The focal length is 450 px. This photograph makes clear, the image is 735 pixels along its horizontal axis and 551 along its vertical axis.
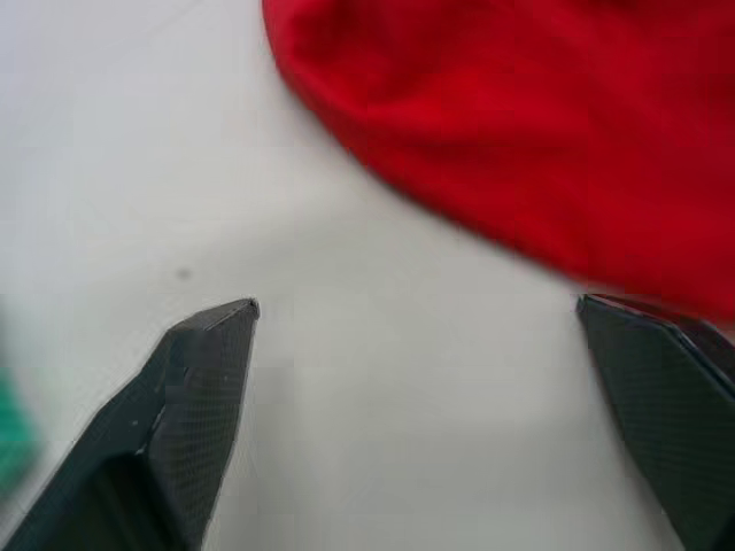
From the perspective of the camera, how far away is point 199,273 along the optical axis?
12.5 cm

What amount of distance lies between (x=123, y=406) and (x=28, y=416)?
84mm

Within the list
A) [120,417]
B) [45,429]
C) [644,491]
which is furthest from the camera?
[45,429]

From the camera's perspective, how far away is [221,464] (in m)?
0.08

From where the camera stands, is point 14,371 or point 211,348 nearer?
point 211,348

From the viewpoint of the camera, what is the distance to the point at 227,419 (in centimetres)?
8.2

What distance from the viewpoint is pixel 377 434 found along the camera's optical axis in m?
0.10

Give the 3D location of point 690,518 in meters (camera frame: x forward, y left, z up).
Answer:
(0.066, -0.048, -0.036)

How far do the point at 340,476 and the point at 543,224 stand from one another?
75 mm

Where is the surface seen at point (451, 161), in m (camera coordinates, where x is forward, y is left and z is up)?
(0.116, -0.022, 0.029)

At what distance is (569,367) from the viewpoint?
0.10 m

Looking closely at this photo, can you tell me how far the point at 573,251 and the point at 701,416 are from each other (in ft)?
0.15

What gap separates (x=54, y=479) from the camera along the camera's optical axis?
2.23 inches

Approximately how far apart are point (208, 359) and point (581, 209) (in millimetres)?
85

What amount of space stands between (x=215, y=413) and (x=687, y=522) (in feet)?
0.24

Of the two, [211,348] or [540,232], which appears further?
[540,232]

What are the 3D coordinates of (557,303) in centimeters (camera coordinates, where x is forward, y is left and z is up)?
(10.3, -4.3, -0.7)

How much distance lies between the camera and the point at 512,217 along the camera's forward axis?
0.11 meters

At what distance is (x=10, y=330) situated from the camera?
130mm

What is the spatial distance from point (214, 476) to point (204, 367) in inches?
0.72

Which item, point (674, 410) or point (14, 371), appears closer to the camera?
point (674, 410)

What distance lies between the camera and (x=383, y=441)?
0.338 feet

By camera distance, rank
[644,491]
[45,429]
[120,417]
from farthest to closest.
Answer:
[45,429], [644,491], [120,417]
